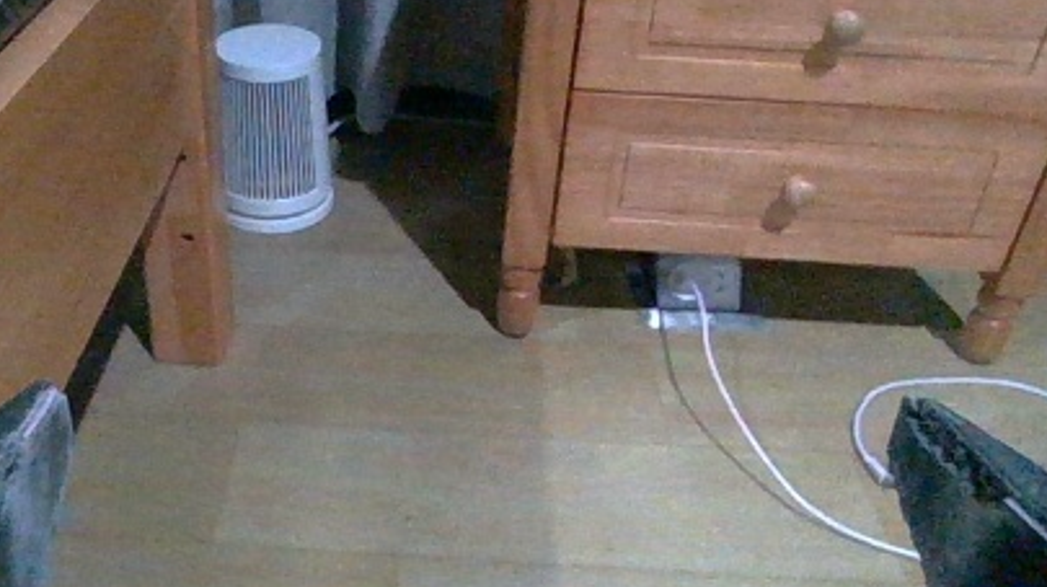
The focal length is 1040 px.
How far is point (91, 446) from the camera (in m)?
0.824
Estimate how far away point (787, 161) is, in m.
0.844
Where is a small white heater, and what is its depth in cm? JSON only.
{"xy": [275, 143], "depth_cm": 95.7}
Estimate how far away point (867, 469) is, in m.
0.804
